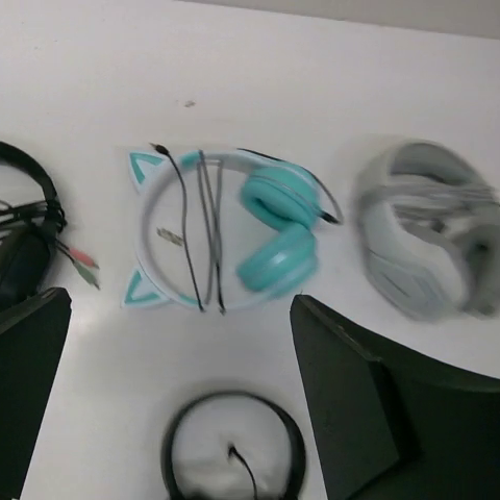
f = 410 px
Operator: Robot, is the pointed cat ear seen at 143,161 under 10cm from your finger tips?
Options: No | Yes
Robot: No
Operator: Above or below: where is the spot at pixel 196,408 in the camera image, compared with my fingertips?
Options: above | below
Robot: below
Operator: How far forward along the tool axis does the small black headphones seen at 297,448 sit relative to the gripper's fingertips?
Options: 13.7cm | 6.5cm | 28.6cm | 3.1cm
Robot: 3.1cm
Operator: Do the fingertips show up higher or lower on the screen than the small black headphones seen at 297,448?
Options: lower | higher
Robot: higher
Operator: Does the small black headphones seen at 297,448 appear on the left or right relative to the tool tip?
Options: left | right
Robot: right
